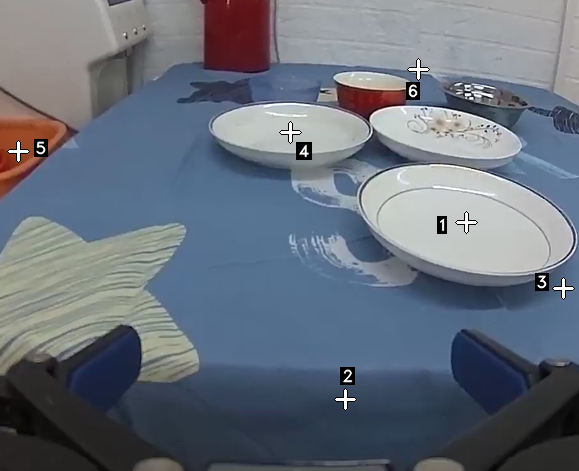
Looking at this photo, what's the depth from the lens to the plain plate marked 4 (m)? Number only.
0.558
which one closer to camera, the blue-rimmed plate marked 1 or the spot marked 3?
spot marked 3
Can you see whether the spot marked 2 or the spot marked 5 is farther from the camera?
spot marked 5
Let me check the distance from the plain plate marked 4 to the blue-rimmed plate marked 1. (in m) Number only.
0.252
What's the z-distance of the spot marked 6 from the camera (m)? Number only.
1.021
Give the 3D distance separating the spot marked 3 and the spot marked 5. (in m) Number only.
0.951
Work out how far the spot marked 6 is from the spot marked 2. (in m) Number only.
0.935
